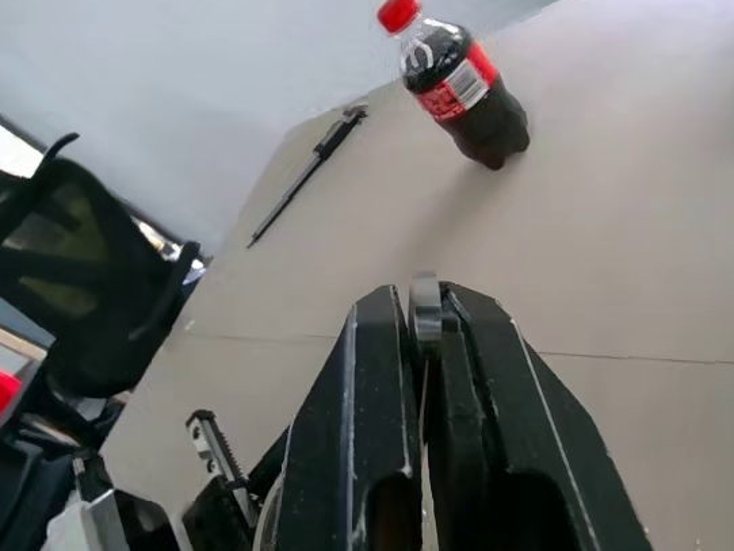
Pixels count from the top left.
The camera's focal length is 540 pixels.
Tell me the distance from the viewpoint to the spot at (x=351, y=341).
about 7.6 centimeters
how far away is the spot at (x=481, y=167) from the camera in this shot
about 43.8 centimeters
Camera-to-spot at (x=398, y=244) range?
about 45.9 centimeters
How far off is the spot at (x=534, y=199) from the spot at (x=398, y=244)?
about 12.8 centimeters
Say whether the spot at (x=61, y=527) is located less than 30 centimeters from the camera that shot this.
yes
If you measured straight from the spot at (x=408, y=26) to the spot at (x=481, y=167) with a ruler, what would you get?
about 12.7 centimeters
